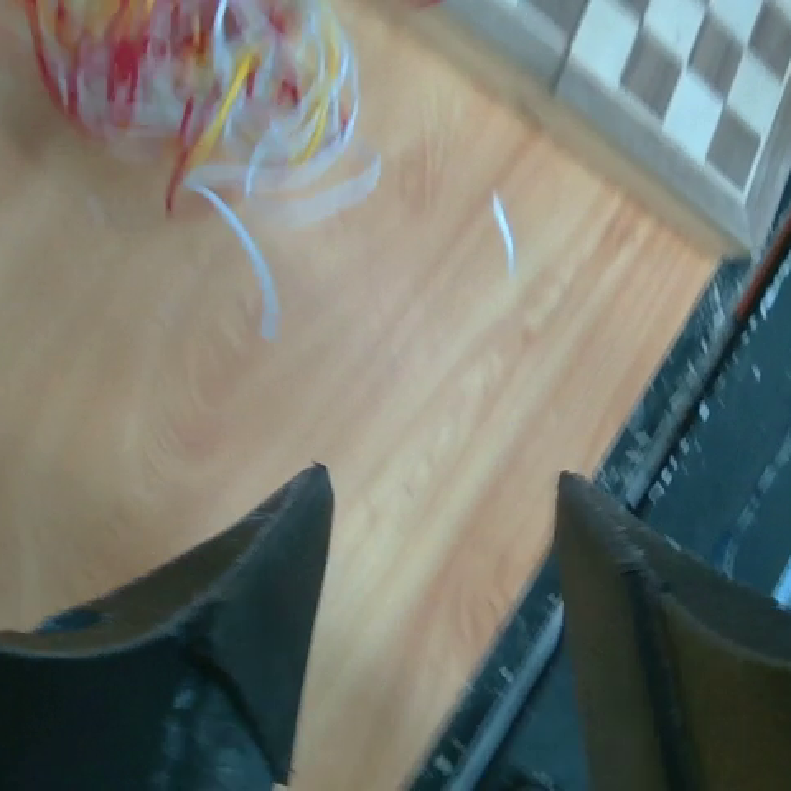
Query: Which direction, left or right, aligns the end effector with the chessboard at (668, 86)?
Result: right
Query: How far forward along the gripper's axis does the chessboard at (668, 86) sit relative to the gripper's fingertips? In cm, please.
Result: 22.7
